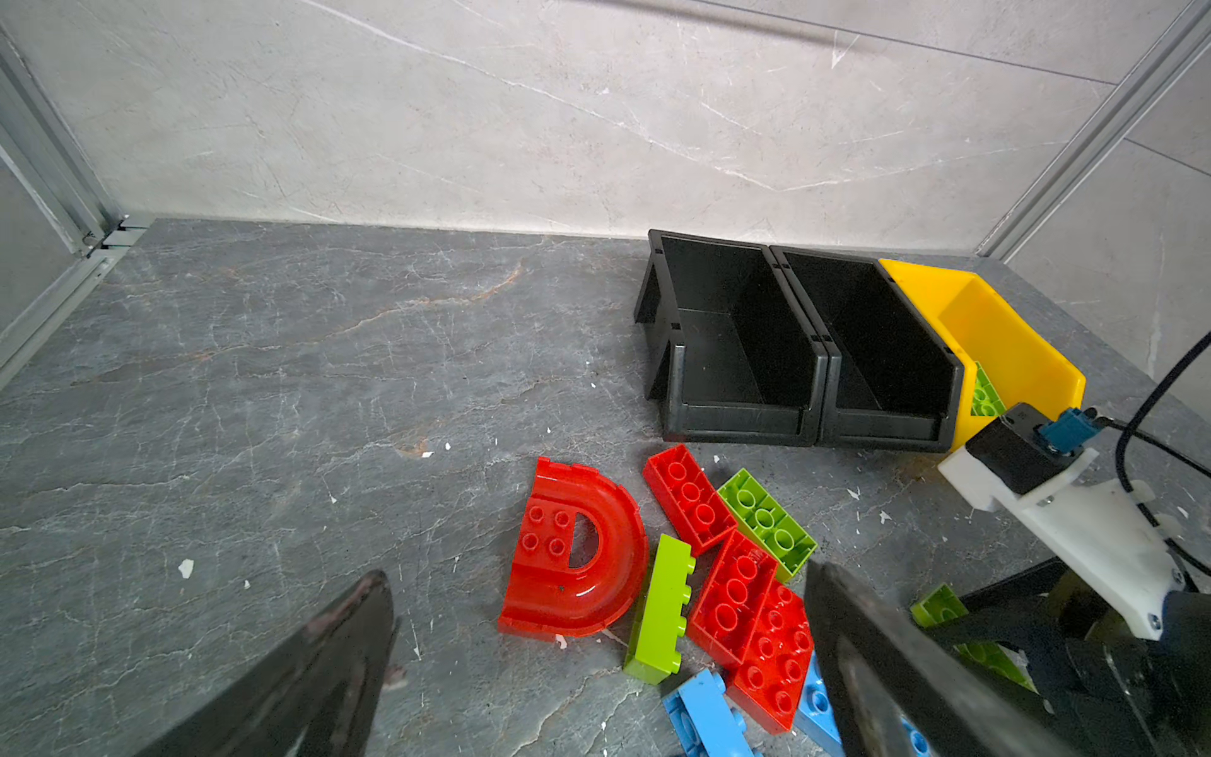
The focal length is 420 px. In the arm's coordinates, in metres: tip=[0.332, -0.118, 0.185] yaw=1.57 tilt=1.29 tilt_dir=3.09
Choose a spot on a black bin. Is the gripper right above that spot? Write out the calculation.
Black bin: pixel (738, 356)
Where the gripper would land: (551, 739)
Offset right in the picture ≈ 0.160 m
Offset up in the picture ≈ 0.268 m
Picture right, in the arm's axes = (cos(yaw), sin(yaw)) = (cos(1.57), sin(1.57)) = (0.001, 1.000)
Picture up, in the arm's axes = (-sin(yaw), cos(yaw)) = (-1.000, 0.001)
Move = offset right * picture right + offset up * picture up = 0.160 * (0.001, 1.000) + 0.268 * (-1.000, 0.001) = (-0.268, 0.160) m
Goal = tip + move = (0.332, -0.118) + (-0.268, 0.160) = (0.064, 0.042) m
Distance to move = sqrt((-0.268)^2 + 0.160^2) = 0.312 m
Lined up (within 0.02 m)? 0.312 >= 0.02, so no
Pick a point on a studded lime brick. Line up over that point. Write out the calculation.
Studded lime brick: pixel (653, 658)
Where the gripper would land: (551, 739)
Offset right in the picture ≈ 0.047 m
Offset up in the picture ≈ 0.026 m
Picture right, in the arm's axes = (cos(yaw), sin(yaw)) = (cos(1.57), sin(1.57)) = (0.001, 1.000)
Picture up, in the arm's axes = (-sin(yaw), cos(yaw)) = (-1.000, 0.001)
Move = offset right * picture right + offset up * picture up = 0.047 * (0.001, 1.000) + 0.026 * (-1.000, 0.001) = (-0.026, 0.047) m
Goal = tip + move = (0.332, -0.118) + (-0.026, 0.047) = (0.306, -0.071) m
Distance to move = sqrt((-0.026)^2 + 0.047^2) = 0.054 m
Lined up before the move (within 0.02 m)? 0.054 >= 0.02, so no
